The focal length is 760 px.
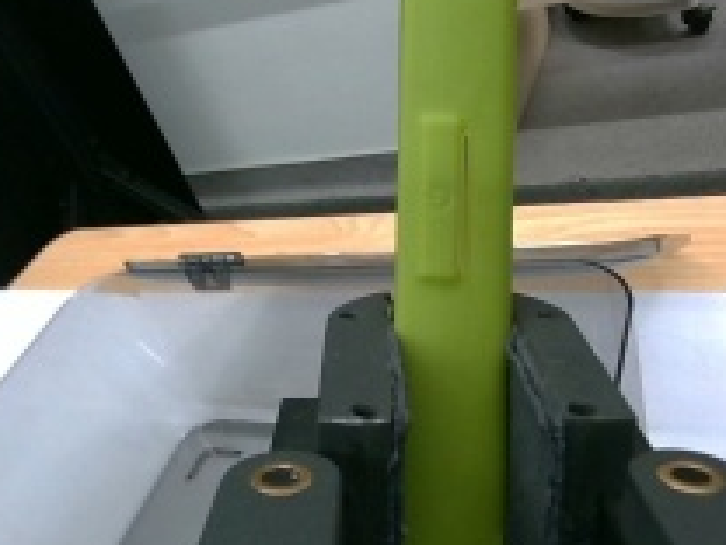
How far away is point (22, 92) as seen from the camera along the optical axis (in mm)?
1390

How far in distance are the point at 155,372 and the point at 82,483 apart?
0.202 ft

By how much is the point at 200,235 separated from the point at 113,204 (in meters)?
1.057

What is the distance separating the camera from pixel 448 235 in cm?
9.2

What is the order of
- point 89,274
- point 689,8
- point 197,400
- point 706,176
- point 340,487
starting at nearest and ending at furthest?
point 340,487
point 197,400
point 89,274
point 706,176
point 689,8

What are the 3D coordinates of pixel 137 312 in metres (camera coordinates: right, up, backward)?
(-0.100, -0.018, -0.339)

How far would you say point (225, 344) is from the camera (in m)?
0.347

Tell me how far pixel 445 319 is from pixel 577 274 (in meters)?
0.153

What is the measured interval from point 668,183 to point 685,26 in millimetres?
609

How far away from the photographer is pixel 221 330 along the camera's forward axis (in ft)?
1.092

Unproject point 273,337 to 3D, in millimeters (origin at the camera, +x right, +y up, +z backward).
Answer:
(-38, -28, -329)

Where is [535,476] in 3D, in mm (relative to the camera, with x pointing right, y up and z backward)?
(19, -22, -81)

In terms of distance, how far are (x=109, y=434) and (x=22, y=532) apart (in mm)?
56

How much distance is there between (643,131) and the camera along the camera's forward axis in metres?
1.526

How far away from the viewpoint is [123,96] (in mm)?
1425

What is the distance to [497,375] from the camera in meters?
0.093

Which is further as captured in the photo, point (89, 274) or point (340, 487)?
point (89, 274)

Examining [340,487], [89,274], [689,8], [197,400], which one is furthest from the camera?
[689,8]

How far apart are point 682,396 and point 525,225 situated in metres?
0.168

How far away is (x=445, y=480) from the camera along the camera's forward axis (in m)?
0.094

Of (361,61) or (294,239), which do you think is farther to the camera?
(361,61)

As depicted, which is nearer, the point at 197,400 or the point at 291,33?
the point at 197,400

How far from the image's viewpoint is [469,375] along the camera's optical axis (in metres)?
0.093
